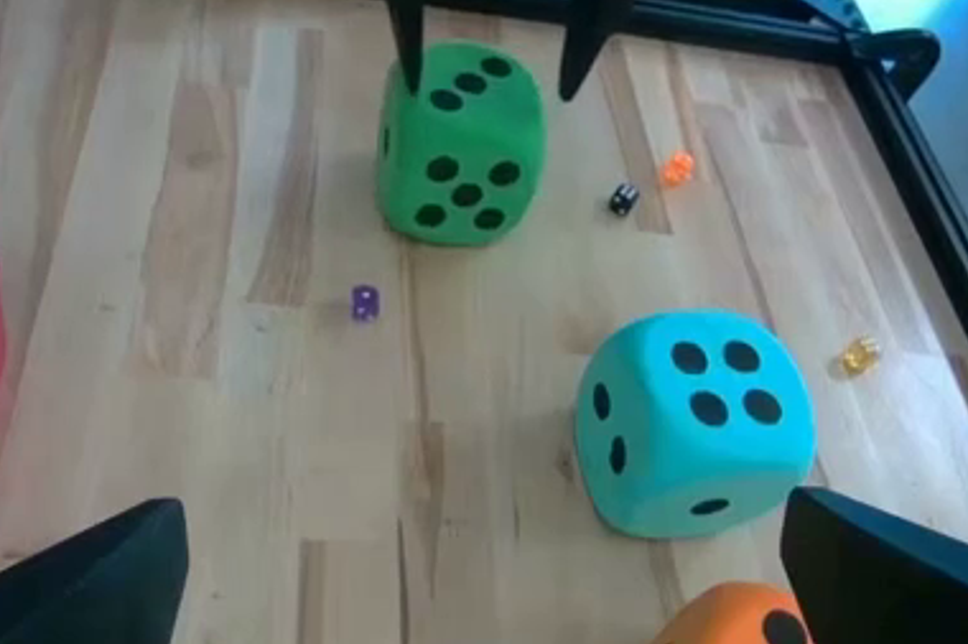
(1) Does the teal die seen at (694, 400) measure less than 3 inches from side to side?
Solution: Nope
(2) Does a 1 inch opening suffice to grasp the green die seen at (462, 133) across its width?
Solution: Nope
